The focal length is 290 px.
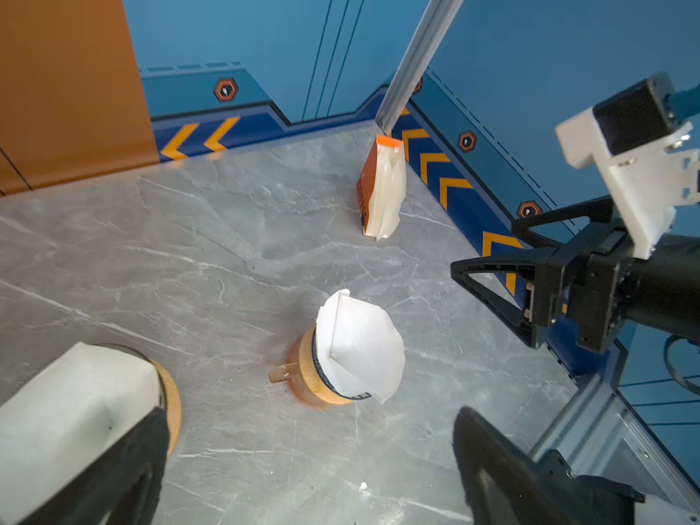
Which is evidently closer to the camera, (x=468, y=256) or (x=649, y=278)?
(x=649, y=278)

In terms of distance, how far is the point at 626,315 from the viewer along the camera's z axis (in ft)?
0.72

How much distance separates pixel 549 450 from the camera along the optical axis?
548 millimetres

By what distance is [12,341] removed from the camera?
32.5 centimetres

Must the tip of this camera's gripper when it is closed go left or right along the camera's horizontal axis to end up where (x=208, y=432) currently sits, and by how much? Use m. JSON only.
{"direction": "left", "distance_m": 0.174}

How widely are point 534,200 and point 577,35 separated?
0.26m

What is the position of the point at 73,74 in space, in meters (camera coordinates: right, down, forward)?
(-0.375, -0.239, 0.350)

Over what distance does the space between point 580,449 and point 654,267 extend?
0.53m

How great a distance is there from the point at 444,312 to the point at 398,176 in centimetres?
26.1

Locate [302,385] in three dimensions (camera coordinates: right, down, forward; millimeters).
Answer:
(-61, 142, 362)

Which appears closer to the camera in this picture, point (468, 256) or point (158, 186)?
point (158, 186)

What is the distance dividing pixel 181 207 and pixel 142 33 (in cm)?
23.8

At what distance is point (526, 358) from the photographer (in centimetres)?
62.4

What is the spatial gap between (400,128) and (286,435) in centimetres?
75.0

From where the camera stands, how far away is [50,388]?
0.20 meters

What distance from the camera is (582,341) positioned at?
21.9 cm

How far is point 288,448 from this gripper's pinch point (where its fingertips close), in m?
0.36

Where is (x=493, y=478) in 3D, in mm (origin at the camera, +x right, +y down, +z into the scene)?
(37, 53, 84)

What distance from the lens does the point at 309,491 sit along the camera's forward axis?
0.39m

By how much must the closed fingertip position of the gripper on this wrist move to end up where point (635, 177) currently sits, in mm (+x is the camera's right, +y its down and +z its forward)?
(180, -96, 103)

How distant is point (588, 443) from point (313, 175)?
69.6cm

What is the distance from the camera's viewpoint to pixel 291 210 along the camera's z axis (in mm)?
574

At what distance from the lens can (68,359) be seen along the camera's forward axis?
205mm

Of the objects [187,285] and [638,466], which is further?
[638,466]

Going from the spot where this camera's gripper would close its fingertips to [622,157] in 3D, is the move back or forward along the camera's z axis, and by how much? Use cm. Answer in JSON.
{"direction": "forward", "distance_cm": 10.1}

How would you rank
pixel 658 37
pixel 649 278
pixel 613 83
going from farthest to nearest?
pixel 613 83, pixel 658 37, pixel 649 278

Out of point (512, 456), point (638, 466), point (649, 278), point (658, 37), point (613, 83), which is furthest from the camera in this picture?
point (638, 466)
